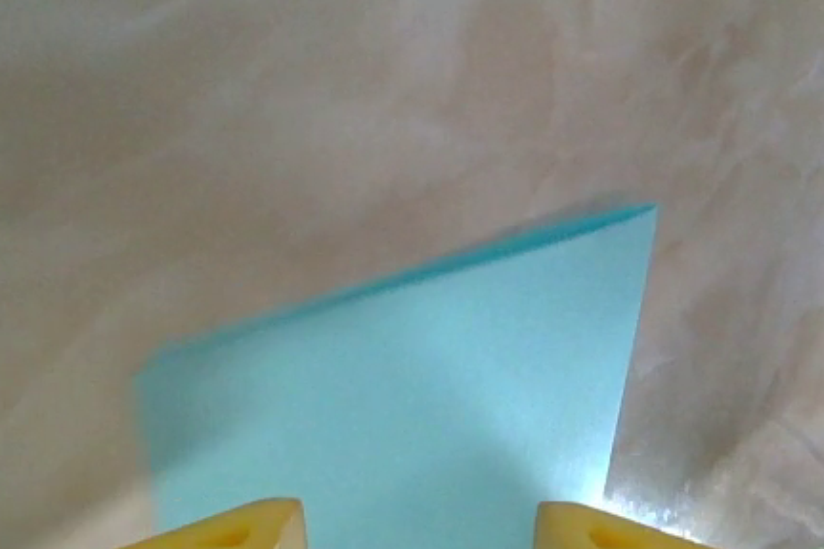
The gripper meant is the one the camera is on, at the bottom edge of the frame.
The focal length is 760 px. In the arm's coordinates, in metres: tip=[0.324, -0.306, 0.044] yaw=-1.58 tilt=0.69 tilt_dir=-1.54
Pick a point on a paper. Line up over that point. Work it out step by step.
Paper: pixel (427, 373)
Spot straight below the gripper: (304, 433)
Gap right in the picture: about 0.023 m
Gap up in the picture: about 0.001 m
Picture right, in the arm's axes = (cos(yaw), sin(yaw)) = (cos(-1.58), sin(-1.58)) = (-0.009, -1.000)
Picture up, in the arm's axes = (-sin(yaw), cos(yaw)) = (1.000, -0.009)
Move = gap right * picture right + gap up * picture up = 0.023 * (-0.009, -1.000) + 0.001 * (1.000, -0.009) = (0.001, -0.023) m
New position = tip + move = (0.324, -0.306) + (0.001, -0.023) = (0.325, -0.329) m
Length of the move = sqrt(0.001^2 + (-0.023)^2) = 0.023 m
Already lined up (within 0.02 m)? 0.023 >= 0.02, so no
